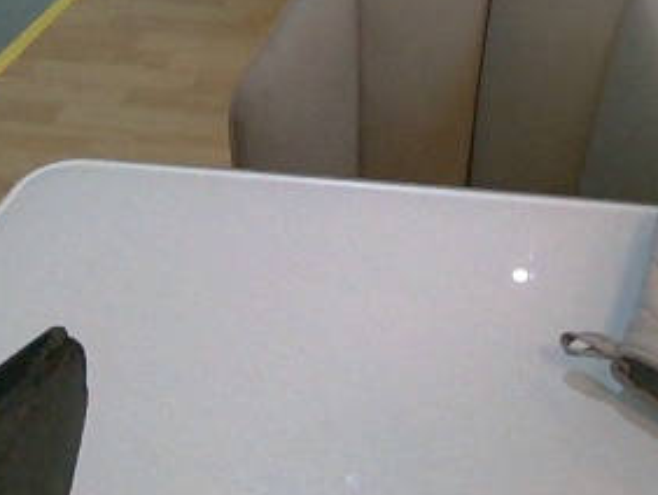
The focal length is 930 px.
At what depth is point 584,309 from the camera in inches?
25.54

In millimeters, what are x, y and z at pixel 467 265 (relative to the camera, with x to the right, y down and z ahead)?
(105, 13, 701)

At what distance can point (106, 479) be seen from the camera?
0.537 metres

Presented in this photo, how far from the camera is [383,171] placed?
923 millimetres

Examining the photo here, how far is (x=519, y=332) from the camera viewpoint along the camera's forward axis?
0.632m

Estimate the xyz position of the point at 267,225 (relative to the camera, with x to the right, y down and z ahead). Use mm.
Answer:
(-49, -19, 757)

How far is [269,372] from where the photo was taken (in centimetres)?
60.7

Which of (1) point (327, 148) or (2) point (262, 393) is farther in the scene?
(1) point (327, 148)

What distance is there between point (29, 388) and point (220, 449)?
1.560ft

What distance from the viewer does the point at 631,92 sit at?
0.827 meters

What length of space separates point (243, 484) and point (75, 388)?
1.467 ft

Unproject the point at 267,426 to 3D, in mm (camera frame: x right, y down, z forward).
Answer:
(-36, 105, 568)

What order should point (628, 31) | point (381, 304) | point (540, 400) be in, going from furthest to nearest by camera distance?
point (628, 31) → point (381, 304) → point (540, 400)

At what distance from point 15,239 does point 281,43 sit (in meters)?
0.294

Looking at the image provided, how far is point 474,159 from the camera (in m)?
0.913

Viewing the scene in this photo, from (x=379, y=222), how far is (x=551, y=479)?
0.291 meters

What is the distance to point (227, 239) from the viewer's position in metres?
0.735

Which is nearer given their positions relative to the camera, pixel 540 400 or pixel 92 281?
pixel 540 400

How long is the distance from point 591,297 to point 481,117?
28.6cm

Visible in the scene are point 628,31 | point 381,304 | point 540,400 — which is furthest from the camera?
point 628,31

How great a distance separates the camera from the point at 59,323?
25.59 inches

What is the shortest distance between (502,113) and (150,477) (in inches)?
19.96

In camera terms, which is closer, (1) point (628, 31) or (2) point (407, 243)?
(2) point (407, 243)
